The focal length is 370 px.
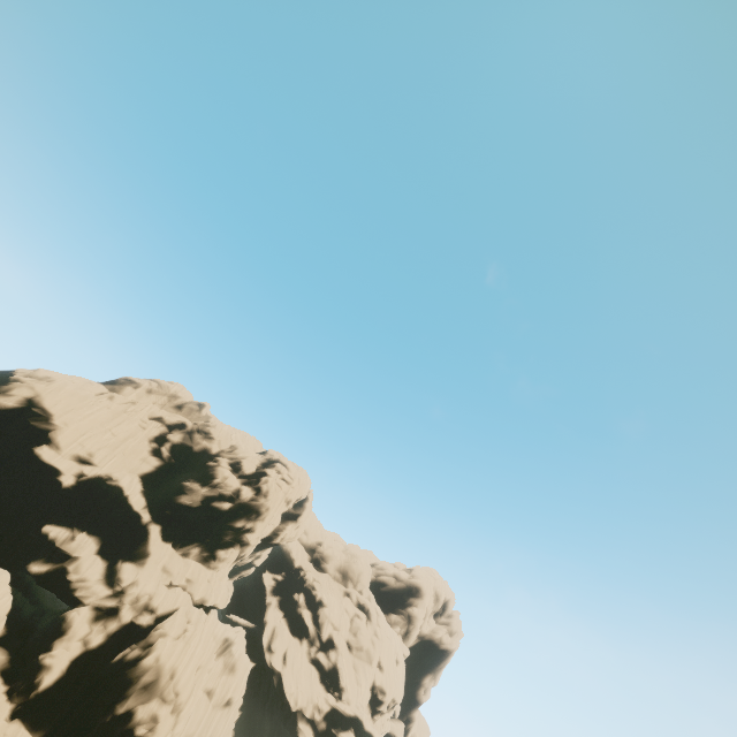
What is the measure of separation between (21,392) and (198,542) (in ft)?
83.8

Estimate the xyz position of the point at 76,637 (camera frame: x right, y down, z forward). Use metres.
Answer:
(-24.36, 22.44, 30.75)

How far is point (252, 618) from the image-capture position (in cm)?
5612

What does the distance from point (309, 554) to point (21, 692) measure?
47801 mm

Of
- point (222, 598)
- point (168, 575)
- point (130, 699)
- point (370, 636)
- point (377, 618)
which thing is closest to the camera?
point (130, 699)

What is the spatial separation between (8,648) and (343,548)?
54.8 m

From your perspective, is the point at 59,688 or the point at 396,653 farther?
the point at 396,653

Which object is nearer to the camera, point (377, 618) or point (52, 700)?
point (52, 700)

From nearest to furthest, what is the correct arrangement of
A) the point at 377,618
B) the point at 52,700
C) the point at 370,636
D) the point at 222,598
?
the point at 52,700 < the point at 222,598 < the point at 370,636 < the point at 377,618

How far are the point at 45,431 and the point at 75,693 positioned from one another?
24797 mm

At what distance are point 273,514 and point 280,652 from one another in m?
18.1

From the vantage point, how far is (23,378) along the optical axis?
4222 cm

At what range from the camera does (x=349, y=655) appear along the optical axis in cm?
5316

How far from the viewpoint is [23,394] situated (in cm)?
4034

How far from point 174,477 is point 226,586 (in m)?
14.8

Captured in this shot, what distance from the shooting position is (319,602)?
5806 centimetres

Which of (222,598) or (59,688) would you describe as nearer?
(59,688)

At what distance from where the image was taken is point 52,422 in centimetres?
4031

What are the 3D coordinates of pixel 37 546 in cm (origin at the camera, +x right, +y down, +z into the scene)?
(-3187, 1712, 3547)

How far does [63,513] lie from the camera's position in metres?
37.9

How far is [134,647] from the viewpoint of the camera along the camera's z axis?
31.9m

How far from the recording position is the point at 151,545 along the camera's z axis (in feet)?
127

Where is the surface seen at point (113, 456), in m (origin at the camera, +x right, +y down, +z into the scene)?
(-30.22, 10.44, 43.66)
